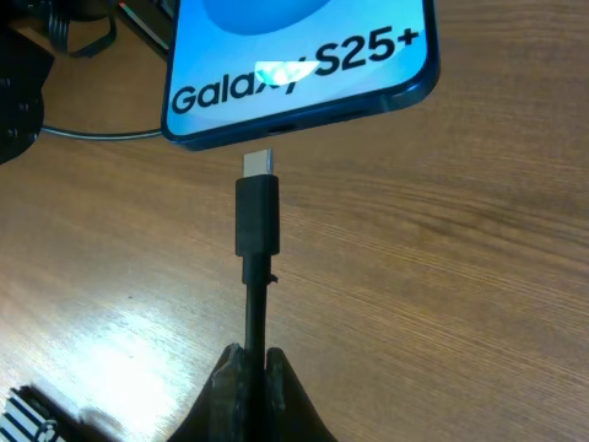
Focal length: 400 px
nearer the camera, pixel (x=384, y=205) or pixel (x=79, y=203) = Pixel (x=384, y=205).
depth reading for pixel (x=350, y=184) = 362mm.
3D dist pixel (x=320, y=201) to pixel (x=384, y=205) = 58mm.
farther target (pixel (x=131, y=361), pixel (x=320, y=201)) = Pixel (x=131, y=361).
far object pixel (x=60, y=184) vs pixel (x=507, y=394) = Pixel (x=60, y=184).
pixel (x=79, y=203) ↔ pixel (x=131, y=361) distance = 223mm.
